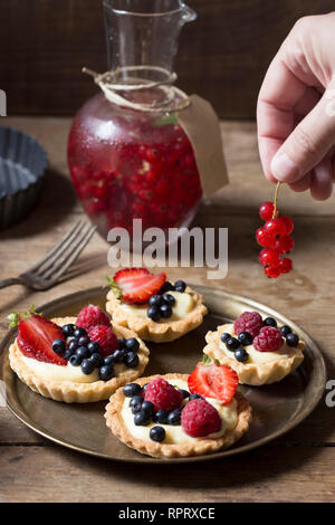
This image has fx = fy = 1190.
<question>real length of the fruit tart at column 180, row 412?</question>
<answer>3 in.</answer>
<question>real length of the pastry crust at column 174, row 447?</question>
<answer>3 in.</answer>
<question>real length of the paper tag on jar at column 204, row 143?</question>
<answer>3 in.</answer>
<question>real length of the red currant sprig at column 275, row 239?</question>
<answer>2 in.</answer>
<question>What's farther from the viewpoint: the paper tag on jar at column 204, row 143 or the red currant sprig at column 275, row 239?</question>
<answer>The paper tag on jar, by depth.</answer>
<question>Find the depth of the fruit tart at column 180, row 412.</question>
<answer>About 27 in from the camera.</answer>
